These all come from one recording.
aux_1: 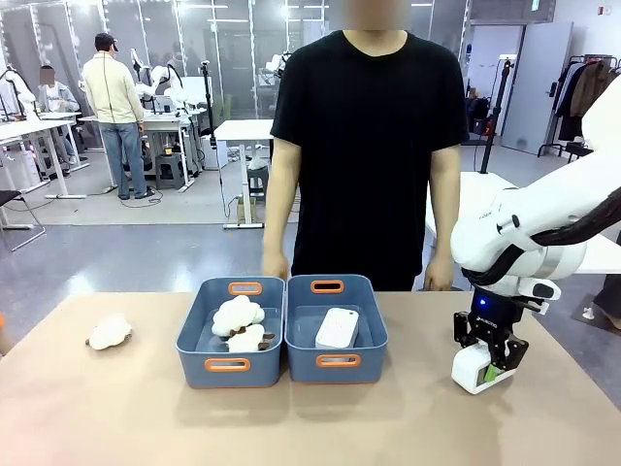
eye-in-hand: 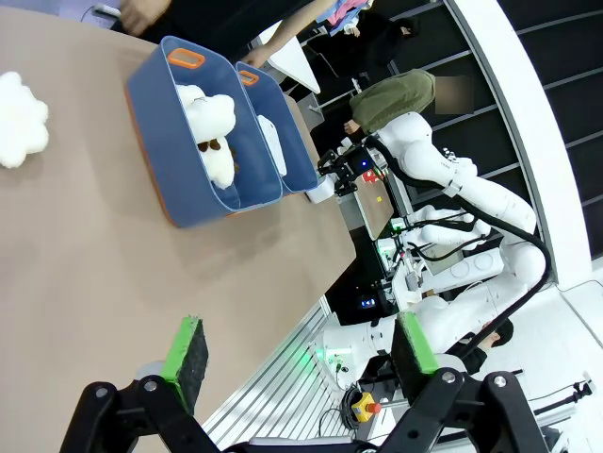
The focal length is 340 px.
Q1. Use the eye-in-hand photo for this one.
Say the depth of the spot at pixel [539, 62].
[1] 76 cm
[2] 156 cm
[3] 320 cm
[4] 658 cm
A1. 3

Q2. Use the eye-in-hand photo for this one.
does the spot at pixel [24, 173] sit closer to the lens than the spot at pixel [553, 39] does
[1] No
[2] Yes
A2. 2

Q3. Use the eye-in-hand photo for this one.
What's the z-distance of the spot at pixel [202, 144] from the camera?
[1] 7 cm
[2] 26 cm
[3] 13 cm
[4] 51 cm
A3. 4

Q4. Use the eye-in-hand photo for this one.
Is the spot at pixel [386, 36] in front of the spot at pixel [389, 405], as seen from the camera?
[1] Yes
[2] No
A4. 2

